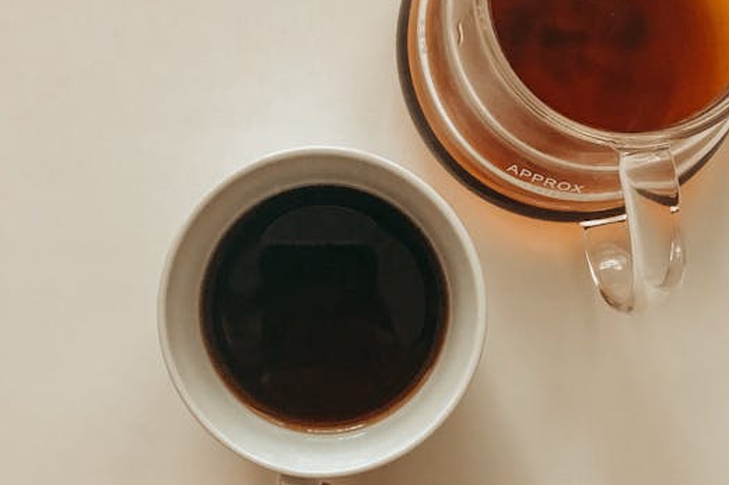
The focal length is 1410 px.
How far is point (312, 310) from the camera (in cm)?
40.4
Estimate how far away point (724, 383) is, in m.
0.422
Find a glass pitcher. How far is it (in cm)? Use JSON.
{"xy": [521, 118], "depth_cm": 37.2}
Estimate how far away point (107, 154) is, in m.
0.418
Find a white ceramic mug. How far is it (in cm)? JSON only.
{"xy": [301, 440], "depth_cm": 39.3}
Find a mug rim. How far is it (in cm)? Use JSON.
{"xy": [361, 428], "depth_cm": 39.4}
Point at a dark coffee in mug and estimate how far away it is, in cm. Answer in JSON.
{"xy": [323, 305], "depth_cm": 40.3}
